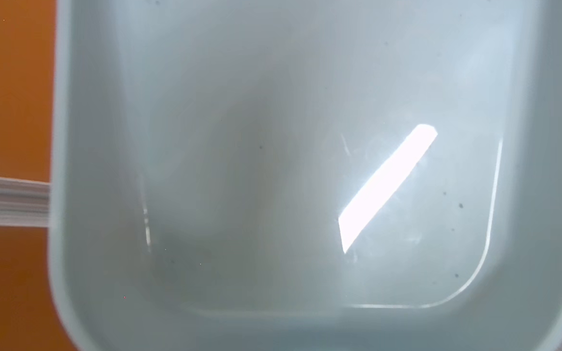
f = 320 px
From where the picture was taken, the surface at <398, 76> is about 9.0 cm away.
Looking through the camera, the dustpan seen at <312, 126> is about 9.5 cm away.
A straight line from the surface at <398, 76> to the dustpan seen at <312, 126> would be 2.8 cm long.
The image puts the surface at <426, 188> at a depth of 9.1 cm.
The camera depth at the surface at <404, 113> is 9.0 cm.
